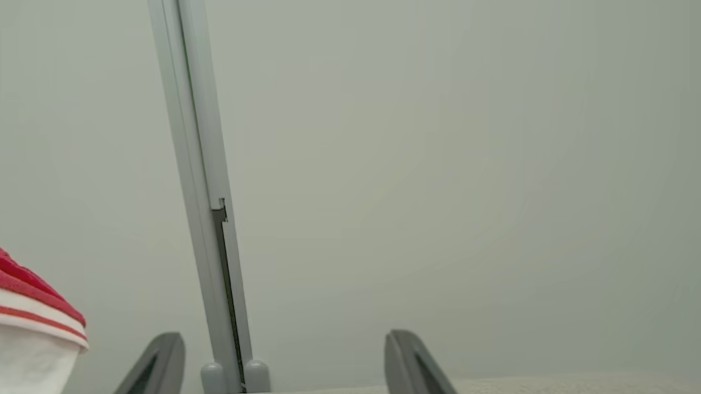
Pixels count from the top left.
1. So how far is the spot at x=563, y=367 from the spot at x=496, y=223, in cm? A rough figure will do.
25 cm.
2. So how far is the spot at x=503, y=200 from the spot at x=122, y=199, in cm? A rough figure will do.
53 cm.
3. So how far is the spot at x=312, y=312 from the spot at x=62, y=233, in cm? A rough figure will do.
39 cm.
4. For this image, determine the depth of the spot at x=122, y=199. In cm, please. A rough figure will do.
68 cm.
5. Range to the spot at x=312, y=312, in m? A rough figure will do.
0.73 m.
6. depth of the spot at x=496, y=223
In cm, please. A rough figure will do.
73 cm.
